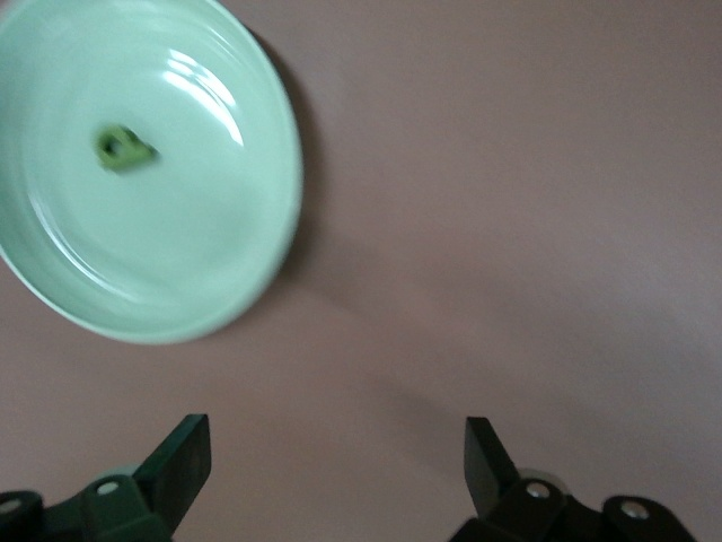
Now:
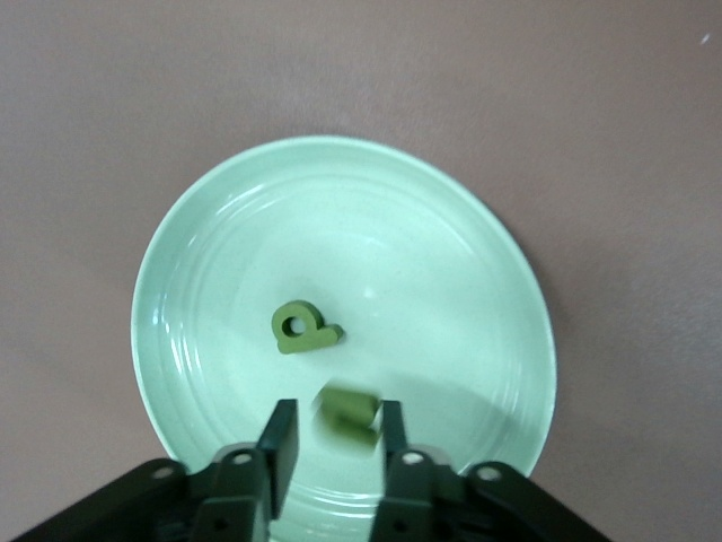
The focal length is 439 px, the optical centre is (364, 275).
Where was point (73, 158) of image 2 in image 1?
out of view
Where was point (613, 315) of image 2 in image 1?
[357, 124]
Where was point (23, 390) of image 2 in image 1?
out of view
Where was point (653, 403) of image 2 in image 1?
[390, 194]
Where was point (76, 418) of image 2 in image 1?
out of view
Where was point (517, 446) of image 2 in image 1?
[282, 226]
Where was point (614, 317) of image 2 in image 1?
[358, 126]
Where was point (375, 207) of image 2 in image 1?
[170, 38]
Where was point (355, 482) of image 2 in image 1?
[172, 284]
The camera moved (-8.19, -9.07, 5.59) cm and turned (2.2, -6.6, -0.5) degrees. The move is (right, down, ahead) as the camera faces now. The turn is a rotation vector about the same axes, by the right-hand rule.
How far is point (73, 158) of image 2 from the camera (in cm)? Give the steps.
In image 1: out of view, so can't triangulate
Estimated depth ~ 24.3 cm
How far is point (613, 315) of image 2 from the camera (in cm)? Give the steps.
In image 1: (357, 124)
Lens distortion: small
With the camera's turn undone = (357, 124) rotated by (-2.2, 6.6, 0.5) degrees = (409, 142)
Shift in x = 409 - 613 = -204 px
Pixels from centre = 409 - 364 = 45 px
Depth = (focal length * move right - pixels from centre * move ahead) / shift = (439 * (-8.19) - 45 * 5.59) / (-204) = (-3595.41 - 251.55) / (-204) = -3846.96 / (-204) = 18.9 cm
